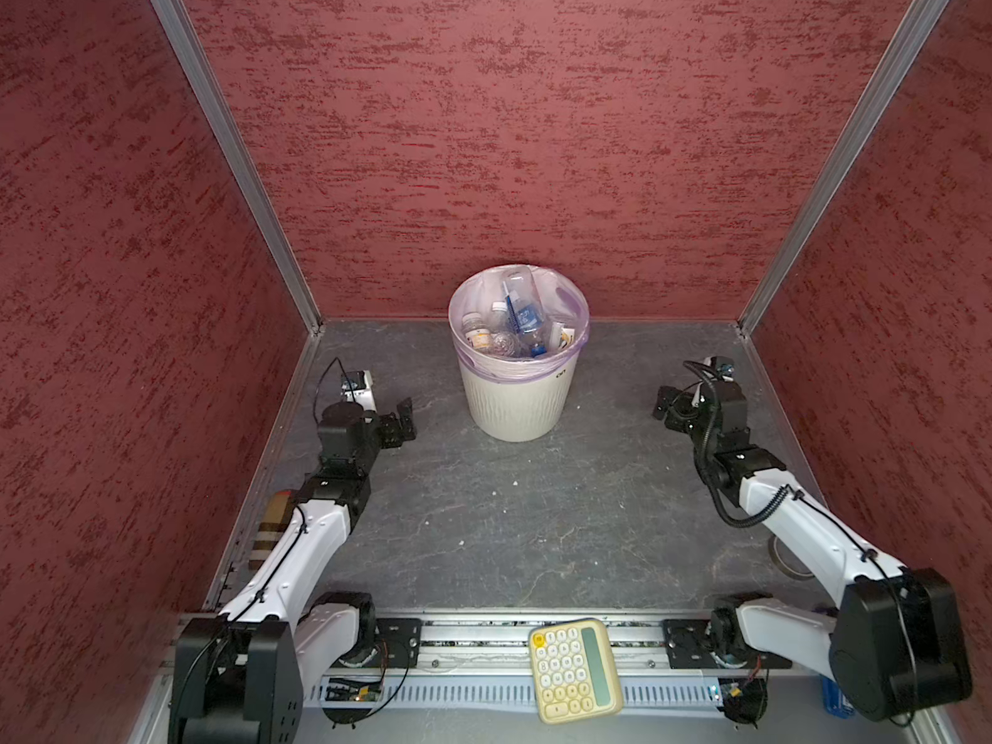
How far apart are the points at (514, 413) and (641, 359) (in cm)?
42.9
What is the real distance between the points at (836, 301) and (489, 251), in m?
0.756
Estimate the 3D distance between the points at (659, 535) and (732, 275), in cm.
67.9
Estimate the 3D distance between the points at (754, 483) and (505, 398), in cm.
43.4
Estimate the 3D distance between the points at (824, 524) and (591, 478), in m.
0.489
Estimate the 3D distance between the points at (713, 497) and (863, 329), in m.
0.535
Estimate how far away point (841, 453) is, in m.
0.933
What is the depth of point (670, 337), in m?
1.215
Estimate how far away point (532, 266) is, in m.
0.912
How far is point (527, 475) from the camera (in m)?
0.958
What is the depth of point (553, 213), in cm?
100.7
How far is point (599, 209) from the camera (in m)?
1.002
